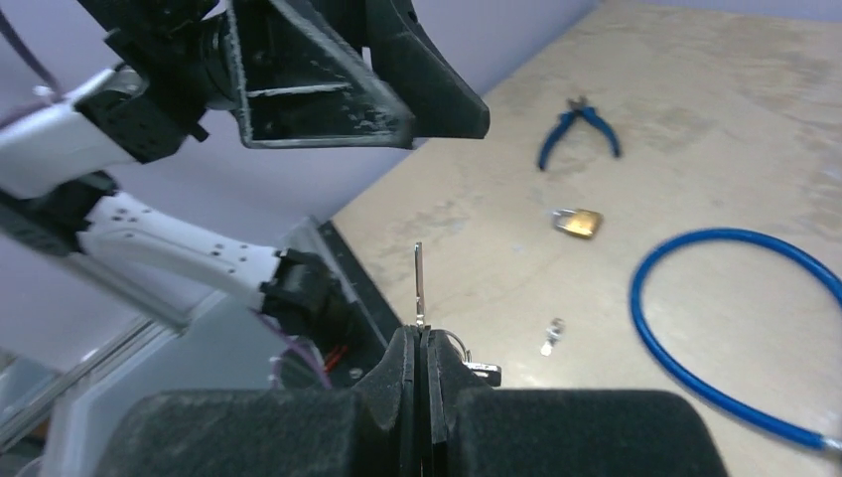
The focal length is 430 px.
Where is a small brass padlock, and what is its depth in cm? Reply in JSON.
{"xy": [577, 223], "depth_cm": 53.9}
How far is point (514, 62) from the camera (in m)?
0.86
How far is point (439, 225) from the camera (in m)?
0.66
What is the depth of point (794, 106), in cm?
51.5
